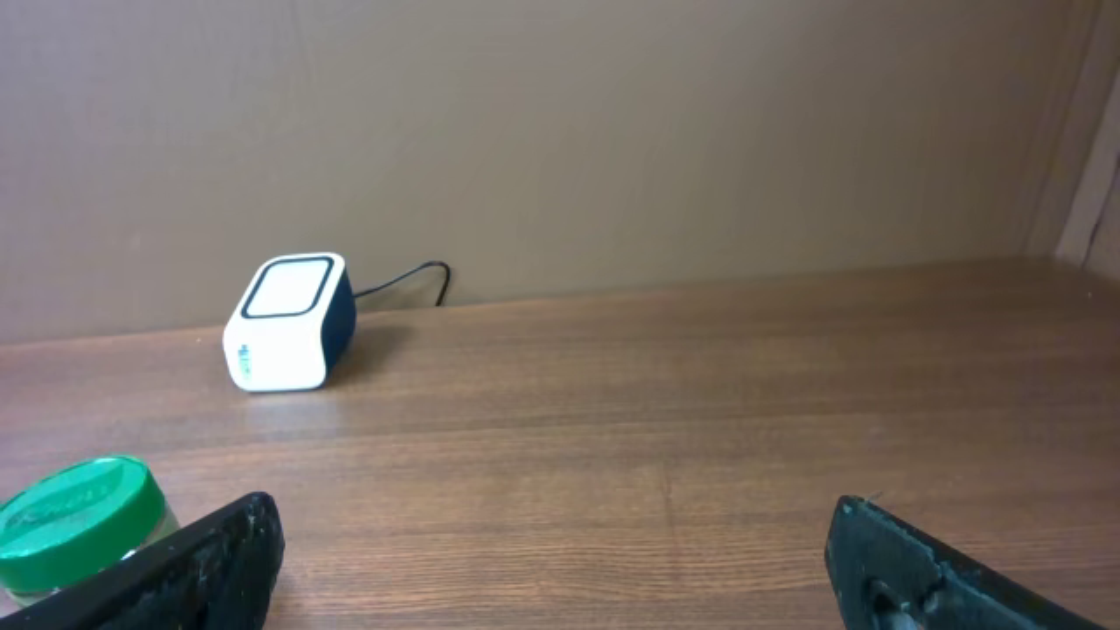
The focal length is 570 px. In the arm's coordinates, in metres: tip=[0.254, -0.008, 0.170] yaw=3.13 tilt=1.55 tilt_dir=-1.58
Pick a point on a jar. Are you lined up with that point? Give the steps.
Jar: at (91, 515)
Spot straight below the gripper: below the picture
Gap right in the picture ≈ -0.219 m
Gap up in the picture ≈ 0.115 m
Picture right, in the arm's axes = (cos(yaw), sin(yaw)) = (cos(3.13), sin(3.13)) = (-1.000, 0.012)
Picture up, in the arm's axes = (-sin(yaw), cos(yaw)) = (-0.012, -1.000)
Move = gap right × picture right + gap up × picture up = -0.219 × (-1.000, 0.012) + 0.115 × (-0.012, -1.000) = (0.218, -0.118) m
New position = tip + move = (0.254, -0.008) + (0.218, -0.118) = (0.472, -0.126) m
Distance to move = √(0.218² + (-0.118)²) = 0.248 m
Lined up (within 0.02 m)? 0.248 ≥ 0.02, so no
